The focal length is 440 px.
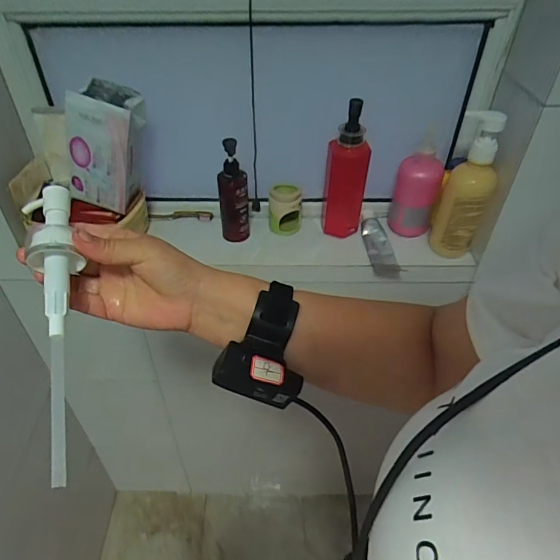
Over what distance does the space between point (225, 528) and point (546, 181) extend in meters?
1.20

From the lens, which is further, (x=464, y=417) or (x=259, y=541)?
(x=259, y=541)

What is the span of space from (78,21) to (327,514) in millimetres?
1352

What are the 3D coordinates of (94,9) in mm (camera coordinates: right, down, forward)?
(-287, -416, 692)

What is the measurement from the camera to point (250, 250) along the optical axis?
2.541 ft

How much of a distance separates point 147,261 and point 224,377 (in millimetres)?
109

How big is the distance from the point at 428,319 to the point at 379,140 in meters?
0.57

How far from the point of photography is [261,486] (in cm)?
133.1

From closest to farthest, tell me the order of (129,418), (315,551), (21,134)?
(21,134), (129,418), (315,551)

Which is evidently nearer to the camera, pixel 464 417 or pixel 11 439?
pixel 464 417

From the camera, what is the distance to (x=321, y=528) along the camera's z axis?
50.55 inches

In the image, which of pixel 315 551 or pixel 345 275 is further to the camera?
pixel 315 551

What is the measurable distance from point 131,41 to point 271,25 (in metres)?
0.26

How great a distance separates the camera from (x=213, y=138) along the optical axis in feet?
3.58

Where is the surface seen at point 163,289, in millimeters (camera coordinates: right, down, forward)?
(-96, 8, 359)

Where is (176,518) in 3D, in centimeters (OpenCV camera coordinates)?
(-30.6, 70.9, 127.9)

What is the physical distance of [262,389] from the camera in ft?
1.13

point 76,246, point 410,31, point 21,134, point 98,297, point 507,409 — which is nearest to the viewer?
point 507,409

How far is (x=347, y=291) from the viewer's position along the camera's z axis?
79.6 cm

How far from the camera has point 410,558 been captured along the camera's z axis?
0.19 meters

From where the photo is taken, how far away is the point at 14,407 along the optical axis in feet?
2.28

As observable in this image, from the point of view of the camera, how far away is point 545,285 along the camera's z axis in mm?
230

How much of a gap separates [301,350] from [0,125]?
0.65 metres
